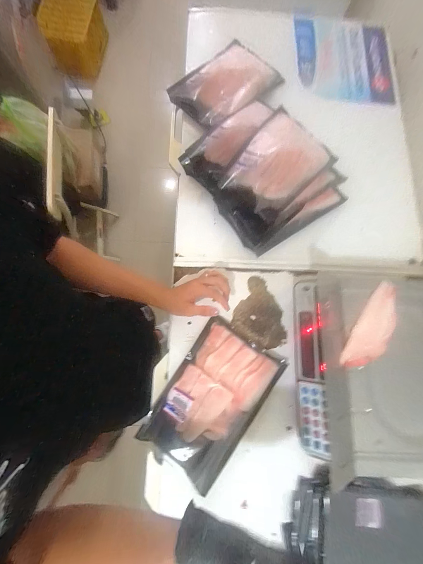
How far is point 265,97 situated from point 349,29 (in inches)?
17.55

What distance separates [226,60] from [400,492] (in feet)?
3.727

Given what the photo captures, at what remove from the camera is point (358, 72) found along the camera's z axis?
2.282ft

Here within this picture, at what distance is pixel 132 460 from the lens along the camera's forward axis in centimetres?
44.1

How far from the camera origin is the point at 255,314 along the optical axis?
532mm

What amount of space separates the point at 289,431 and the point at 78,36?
8.698 feet

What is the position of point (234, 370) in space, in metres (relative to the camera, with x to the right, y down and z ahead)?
(0.048, 0.188, 0.478)

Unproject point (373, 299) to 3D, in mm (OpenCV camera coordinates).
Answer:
(312, 34, 433)

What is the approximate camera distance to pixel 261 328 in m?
0.526

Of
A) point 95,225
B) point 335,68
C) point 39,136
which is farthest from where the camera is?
point 95,225

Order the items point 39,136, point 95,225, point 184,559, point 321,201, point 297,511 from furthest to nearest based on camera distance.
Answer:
point 95,225 → point 39,136 → point 321,201 → point 297,511 → point 184,559

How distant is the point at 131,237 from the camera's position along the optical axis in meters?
1.676

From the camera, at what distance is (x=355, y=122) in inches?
26.61

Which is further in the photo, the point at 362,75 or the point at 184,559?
the point at 362,75

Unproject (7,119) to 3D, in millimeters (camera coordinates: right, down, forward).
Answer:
(-920, -733, 1013)

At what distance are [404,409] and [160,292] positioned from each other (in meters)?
0.510

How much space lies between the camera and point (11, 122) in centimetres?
101.9

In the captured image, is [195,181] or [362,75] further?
[362,75]

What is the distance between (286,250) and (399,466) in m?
0.451

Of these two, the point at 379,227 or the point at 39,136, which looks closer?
the point at 379,227

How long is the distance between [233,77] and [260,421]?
87.1cm

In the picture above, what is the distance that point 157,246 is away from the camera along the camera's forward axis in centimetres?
166.3

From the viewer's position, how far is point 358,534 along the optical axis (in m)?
0.450
